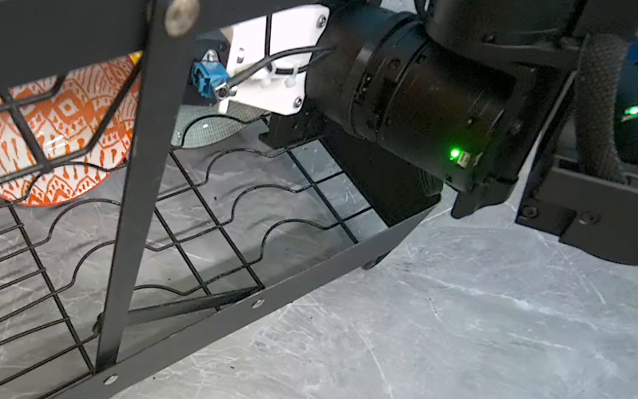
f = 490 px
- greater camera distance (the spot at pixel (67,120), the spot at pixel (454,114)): spot at pixel (67,120)
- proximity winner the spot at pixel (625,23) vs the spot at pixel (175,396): spot at pixel (625,23)
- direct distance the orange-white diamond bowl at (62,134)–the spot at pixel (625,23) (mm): 303
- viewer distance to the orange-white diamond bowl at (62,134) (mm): 334
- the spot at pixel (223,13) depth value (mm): 115
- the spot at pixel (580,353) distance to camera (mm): 457
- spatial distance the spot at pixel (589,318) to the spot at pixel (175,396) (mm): 356
